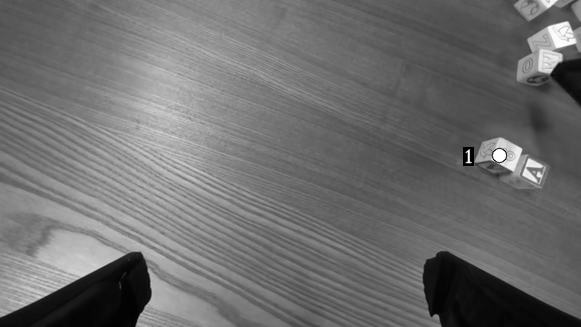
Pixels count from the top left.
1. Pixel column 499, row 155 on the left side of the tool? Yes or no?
no
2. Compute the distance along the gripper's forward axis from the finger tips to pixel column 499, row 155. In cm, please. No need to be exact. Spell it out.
twenty-three centimetres
